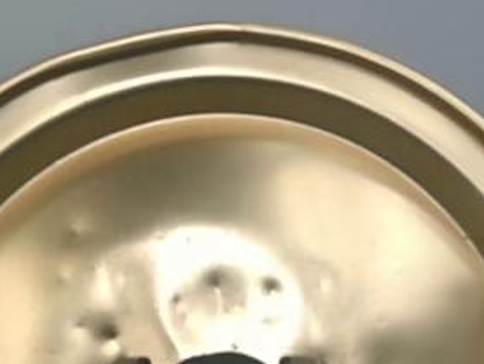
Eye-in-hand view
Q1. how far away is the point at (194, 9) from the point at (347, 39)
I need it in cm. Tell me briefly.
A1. They're about 7 cm apart.

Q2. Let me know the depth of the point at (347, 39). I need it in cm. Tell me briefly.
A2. That's 29 cm.

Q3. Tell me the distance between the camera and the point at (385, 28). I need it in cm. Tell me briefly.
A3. 29 cm from the camera.

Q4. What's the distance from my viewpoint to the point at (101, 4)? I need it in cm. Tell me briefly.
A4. Maybe 27 cm.

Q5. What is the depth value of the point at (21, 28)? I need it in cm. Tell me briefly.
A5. Its depth is about 27 cm.

